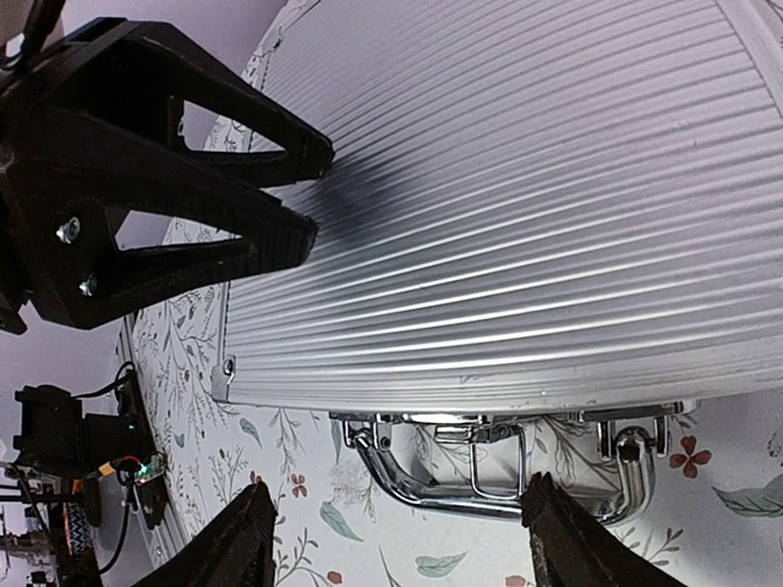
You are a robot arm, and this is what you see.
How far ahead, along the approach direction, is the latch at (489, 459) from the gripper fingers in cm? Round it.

4 centimetres.

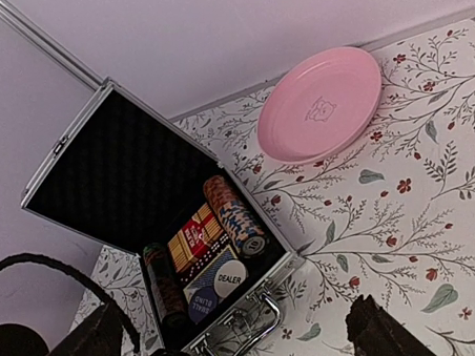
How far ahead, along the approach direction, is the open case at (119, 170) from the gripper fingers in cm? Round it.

33 centimetres.

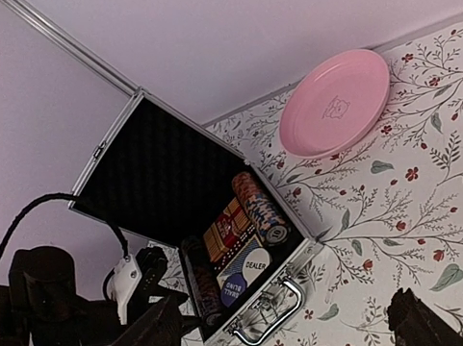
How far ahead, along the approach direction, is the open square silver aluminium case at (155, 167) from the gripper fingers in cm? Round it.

33 centimetres.

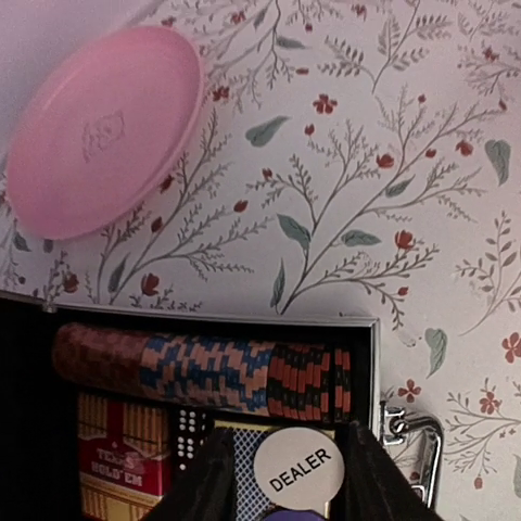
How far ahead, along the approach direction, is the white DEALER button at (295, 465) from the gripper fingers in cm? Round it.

4 centimetres.

